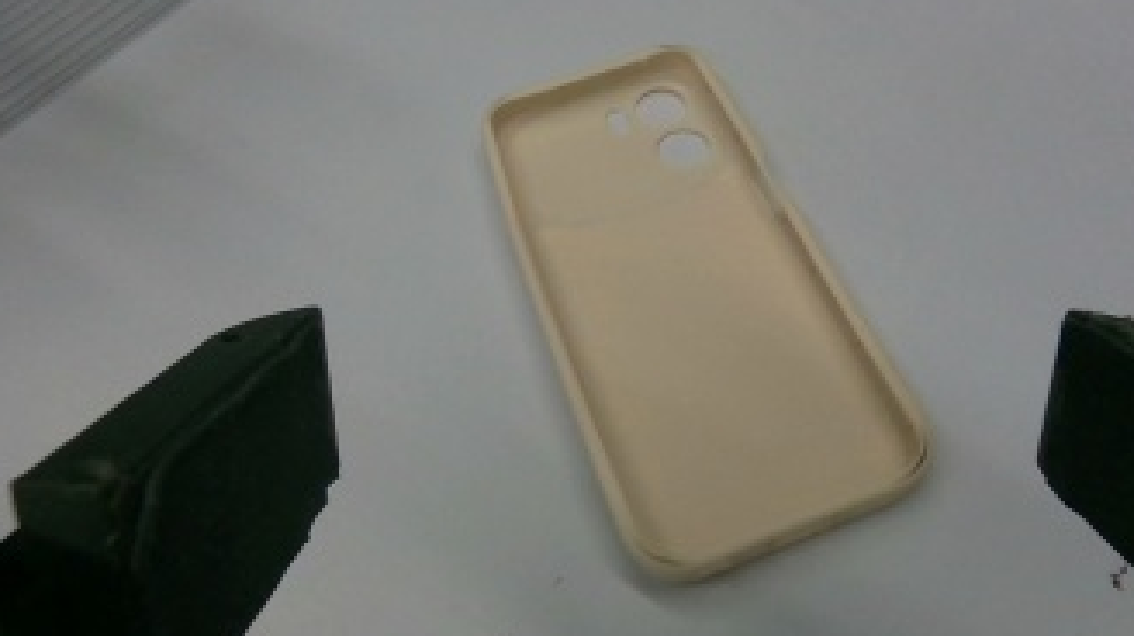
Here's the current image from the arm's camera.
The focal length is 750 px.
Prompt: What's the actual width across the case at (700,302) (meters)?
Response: Approximately 0.084 meters.

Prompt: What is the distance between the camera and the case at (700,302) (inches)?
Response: It's 8.7 inches away.

